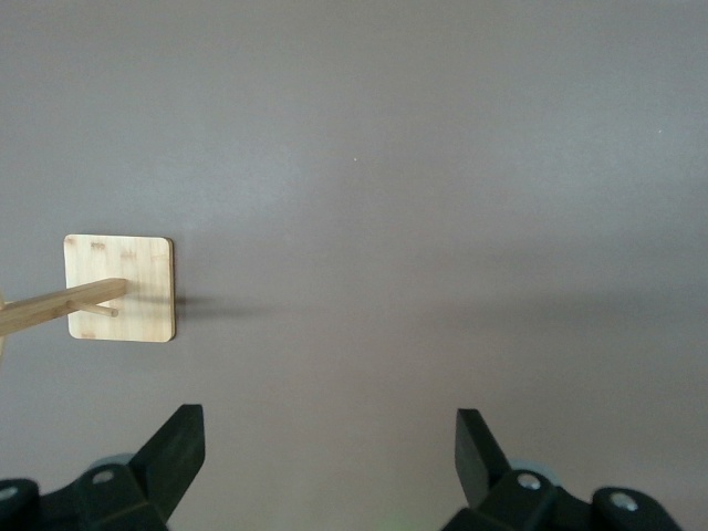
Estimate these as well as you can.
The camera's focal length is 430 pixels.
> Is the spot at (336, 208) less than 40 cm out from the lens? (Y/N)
N
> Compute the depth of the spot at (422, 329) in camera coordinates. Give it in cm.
64.7 cm
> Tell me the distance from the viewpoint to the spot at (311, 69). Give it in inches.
23.8 in
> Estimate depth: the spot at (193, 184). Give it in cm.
62.9 cm
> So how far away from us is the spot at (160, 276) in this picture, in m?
0.640 m
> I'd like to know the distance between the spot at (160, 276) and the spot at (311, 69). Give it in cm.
37.4 cm
